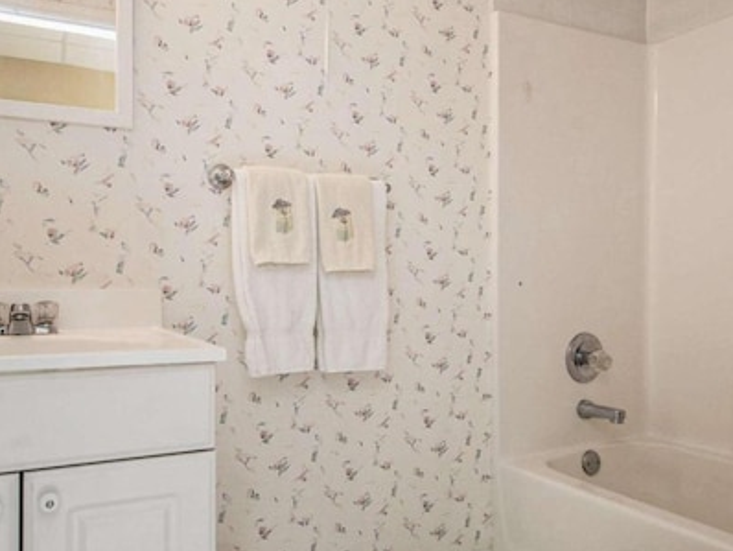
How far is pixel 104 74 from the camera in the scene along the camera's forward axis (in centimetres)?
147

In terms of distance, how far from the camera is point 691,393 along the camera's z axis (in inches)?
85.9

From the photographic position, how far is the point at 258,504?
5.34ft

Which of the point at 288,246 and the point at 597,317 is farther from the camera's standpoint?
the point at 597,317

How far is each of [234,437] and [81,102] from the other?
3.05ft

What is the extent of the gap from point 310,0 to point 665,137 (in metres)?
1.39

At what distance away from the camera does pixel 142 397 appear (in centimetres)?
103

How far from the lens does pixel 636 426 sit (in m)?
2.31

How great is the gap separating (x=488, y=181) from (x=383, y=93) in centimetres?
45

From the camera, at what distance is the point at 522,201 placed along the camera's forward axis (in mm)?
2052

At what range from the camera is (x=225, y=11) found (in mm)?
1619

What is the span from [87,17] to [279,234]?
0.70 metres

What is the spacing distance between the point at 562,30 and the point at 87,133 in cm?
159

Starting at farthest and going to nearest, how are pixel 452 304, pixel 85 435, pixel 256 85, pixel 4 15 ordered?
pixel 452 304 > pixel 256 85 > pixel 4 15 > pixel 85 435

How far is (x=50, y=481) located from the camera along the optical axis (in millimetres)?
949

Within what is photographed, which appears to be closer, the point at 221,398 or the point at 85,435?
the point at 85,435

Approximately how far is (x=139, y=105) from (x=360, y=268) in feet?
2.32

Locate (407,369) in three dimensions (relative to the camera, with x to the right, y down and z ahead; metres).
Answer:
(0.12, 0.29, 1.88)

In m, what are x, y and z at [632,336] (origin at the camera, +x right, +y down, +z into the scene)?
(0.96, 0.22, 2.31)

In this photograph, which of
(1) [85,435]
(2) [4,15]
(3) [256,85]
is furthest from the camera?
(3) [256,85]

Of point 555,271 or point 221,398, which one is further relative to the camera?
point 555,271

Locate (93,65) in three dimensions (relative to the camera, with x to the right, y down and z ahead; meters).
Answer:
(-0.67, -0.51, 1.45)

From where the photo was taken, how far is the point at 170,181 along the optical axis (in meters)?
1.55
